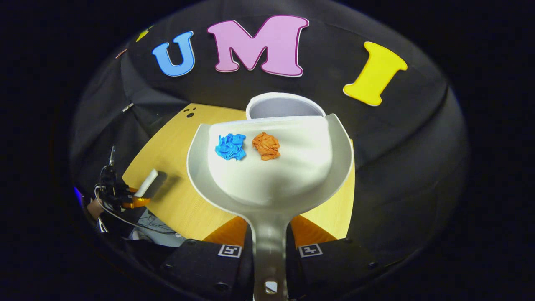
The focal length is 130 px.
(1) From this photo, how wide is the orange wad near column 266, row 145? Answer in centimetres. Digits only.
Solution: 2.9
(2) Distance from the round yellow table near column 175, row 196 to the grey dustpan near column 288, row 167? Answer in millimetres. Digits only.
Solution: 336
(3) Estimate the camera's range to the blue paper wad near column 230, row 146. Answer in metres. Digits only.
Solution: 0.164
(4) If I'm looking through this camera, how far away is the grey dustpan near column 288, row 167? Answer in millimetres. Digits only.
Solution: 154
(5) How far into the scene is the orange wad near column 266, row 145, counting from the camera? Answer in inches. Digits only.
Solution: 6.3
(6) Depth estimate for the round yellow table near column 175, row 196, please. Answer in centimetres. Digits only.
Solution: 29.1
